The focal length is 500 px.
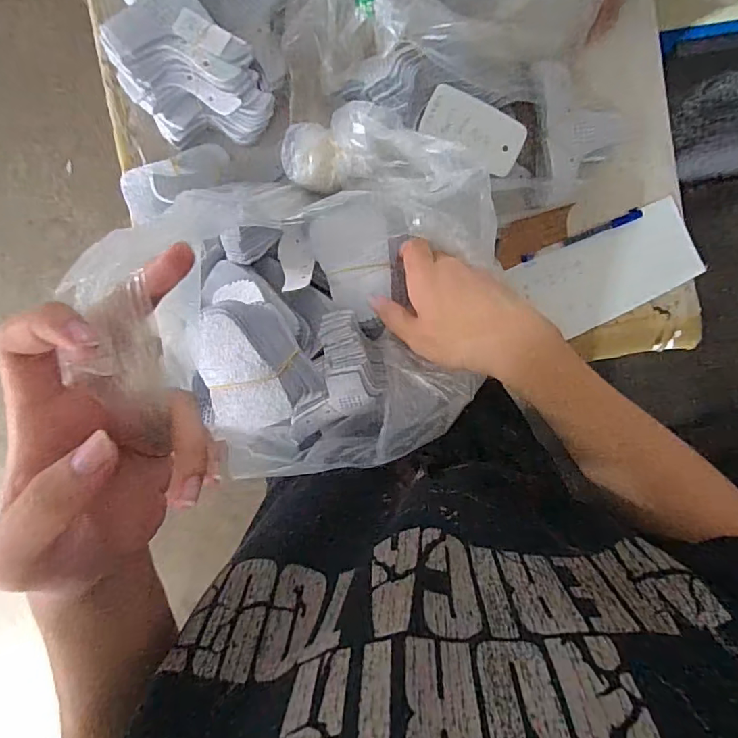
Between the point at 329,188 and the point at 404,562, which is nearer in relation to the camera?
the point at 404,562

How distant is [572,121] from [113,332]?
0.502 meters

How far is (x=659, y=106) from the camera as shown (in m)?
0.564

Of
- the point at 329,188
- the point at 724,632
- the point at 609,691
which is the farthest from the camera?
the point at 329,188

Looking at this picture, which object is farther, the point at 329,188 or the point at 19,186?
the point at 19,186

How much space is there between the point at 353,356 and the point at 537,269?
0.261 meters

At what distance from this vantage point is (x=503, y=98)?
49.7 cm

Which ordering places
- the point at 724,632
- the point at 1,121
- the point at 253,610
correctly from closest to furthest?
the point at 724,632
the point at 253,610
the point at 1,121

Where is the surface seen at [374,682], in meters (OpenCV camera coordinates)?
(0.003, 0.141, 0.226)

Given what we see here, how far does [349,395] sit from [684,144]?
3.608 feet

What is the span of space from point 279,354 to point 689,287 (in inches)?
18.85

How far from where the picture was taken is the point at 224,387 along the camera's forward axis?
1.343ft

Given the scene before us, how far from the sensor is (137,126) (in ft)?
1.790

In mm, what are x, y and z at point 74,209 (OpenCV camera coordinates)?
(-795, -430, 1360)

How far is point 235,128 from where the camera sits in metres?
0.518

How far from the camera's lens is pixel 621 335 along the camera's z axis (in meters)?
0.582

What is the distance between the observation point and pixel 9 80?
1.319 m

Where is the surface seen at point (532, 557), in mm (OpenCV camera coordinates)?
(100, 116, 310)

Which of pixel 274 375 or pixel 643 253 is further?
pixel 643 253

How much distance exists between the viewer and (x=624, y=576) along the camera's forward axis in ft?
0.935

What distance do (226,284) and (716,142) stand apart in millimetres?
1251

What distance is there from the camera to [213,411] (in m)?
0.419

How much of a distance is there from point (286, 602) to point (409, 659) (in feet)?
0.317
